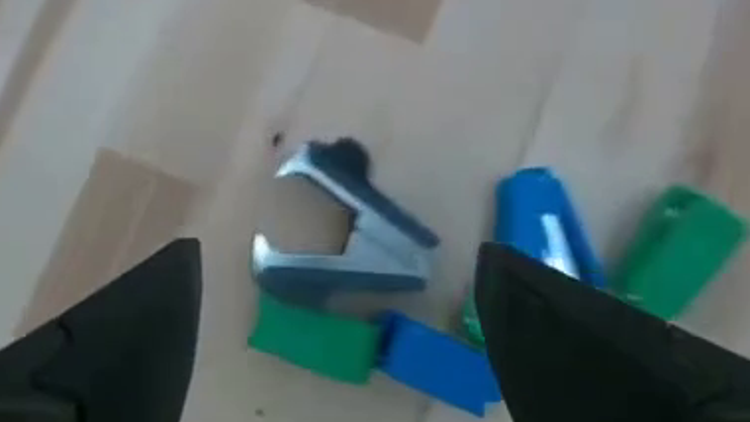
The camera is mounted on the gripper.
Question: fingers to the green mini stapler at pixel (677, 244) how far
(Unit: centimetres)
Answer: 12.4

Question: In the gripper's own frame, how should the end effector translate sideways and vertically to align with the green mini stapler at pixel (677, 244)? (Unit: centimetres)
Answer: right by 10.1 and down by 3.1

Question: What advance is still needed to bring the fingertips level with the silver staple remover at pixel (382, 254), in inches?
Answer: 3.0

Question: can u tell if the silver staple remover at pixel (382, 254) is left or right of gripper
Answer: right

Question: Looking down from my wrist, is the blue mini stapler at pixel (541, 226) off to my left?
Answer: No.

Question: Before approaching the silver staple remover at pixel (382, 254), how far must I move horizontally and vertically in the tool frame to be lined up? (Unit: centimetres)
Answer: right by 2.0 and down by 4.1

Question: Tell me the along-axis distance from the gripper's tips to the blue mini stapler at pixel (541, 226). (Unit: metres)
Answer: 0.076

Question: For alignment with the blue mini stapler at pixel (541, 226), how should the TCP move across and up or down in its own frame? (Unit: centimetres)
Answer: right by 6.6 and down by 3.1

